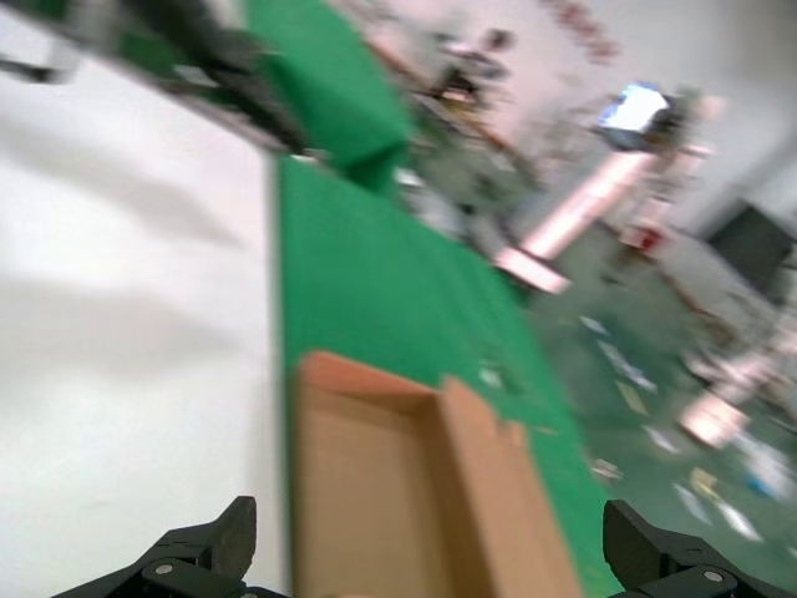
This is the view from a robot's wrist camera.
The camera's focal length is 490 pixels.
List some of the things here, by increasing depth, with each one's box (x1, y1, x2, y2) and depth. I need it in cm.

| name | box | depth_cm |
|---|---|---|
| open cardboard box | [294, 353, 582, 598] | 52.7 |
| green cloth | [279, 158, 620, 598] | 76.9 |
| green cloth | [247, 0, 412, 197] | 135.7 |
| black screen | [707, 206, 792, 295] | 571.4 |

